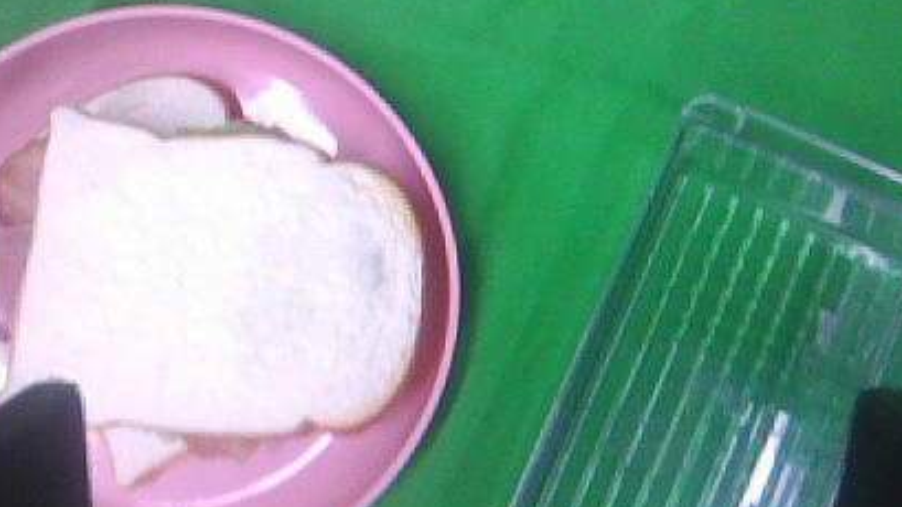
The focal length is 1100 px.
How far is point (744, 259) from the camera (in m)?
0.43
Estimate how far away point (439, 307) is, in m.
0.40
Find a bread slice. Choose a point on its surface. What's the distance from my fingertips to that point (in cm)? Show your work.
Where the fingertips would meet: at (471, 467), depth ≈ 12.0 cm
Bread slice: at (221, 285), depth ≈ 35.9 cm
Ahead = object depth - fingertip depth = 35.9 - 12.0 = 23.9 cm
Right of the fingertips ≈ -8.1 cm
Down from the fingertips ≈ 0.3 cm
Distance = sqrt(ahead^2 + right^2 + down^2) = sqrt(23.9^2 + (-8.1)^2 + 0.3^2) = 25.2 cm
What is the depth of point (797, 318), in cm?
42.4
